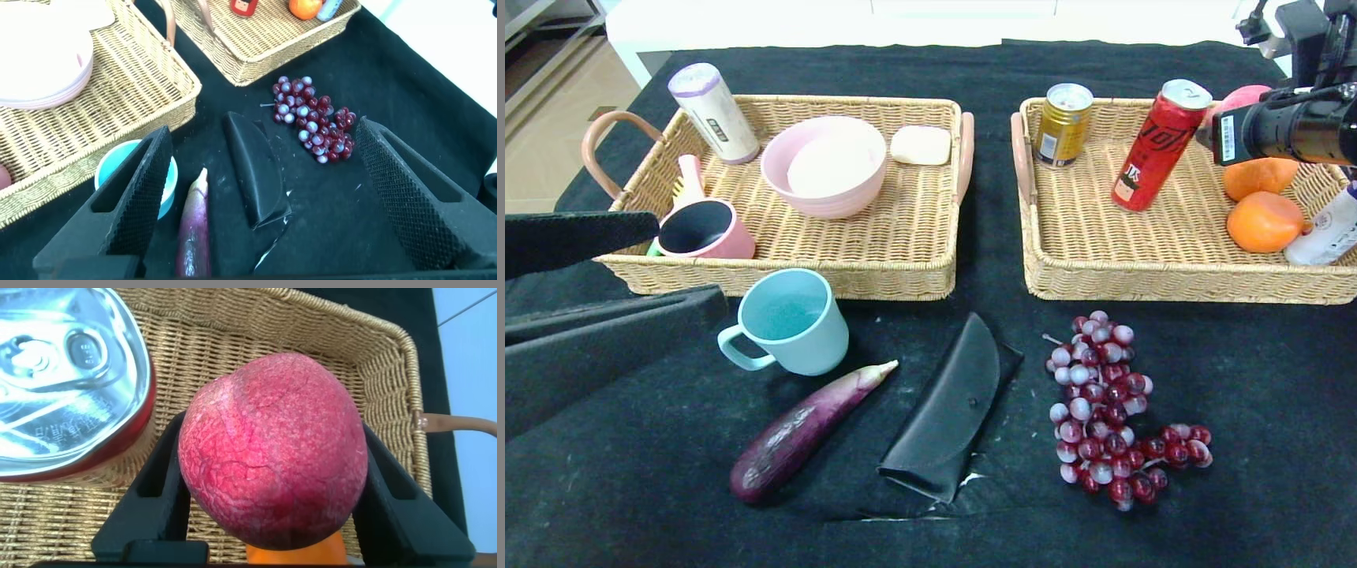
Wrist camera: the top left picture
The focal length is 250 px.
Of the surface at (125, 215) and the black case at (256, 175), the one with the larger depth is the black case at (256, 175).
The surface at (323, 190) is at a depth of 41.1 centimetres.
Of the surface at (118, 241) and the surface at (260, 101), the more distant from the viewpoint is the surface at (260, 101).
From the lens, the surface at (335, 229) is about 38.5 centimetres away.
The Euclidean distance from the surface at (125, 215) to the black case at (256, 175) measures 28.4 centimetres.
